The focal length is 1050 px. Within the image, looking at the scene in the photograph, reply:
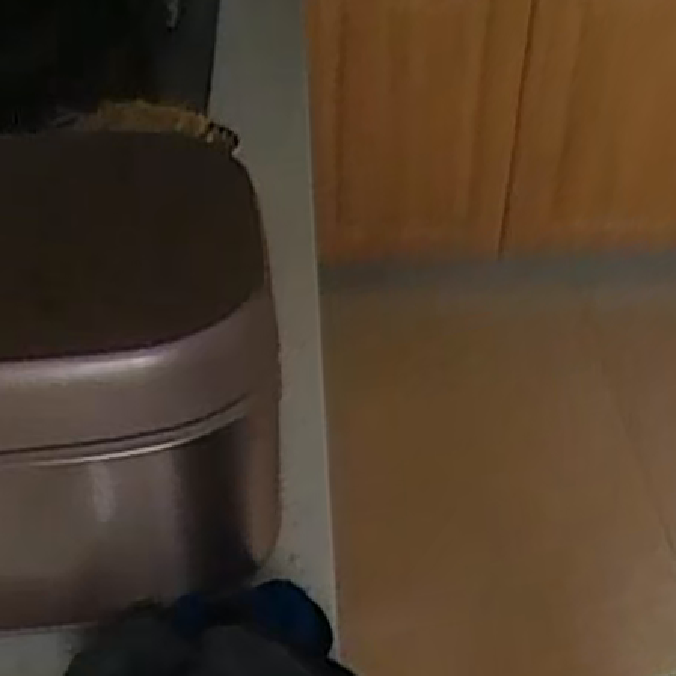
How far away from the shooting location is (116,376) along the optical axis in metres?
0.496

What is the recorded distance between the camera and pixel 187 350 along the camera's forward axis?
0.504m

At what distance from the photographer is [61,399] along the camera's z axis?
1.622 ft

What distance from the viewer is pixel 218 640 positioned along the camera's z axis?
1.785ft

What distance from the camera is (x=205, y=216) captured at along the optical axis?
0.731 metres

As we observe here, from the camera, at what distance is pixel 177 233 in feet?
2.412

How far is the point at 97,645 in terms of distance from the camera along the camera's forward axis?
563 millimetres

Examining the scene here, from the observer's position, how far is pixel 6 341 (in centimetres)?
75.2
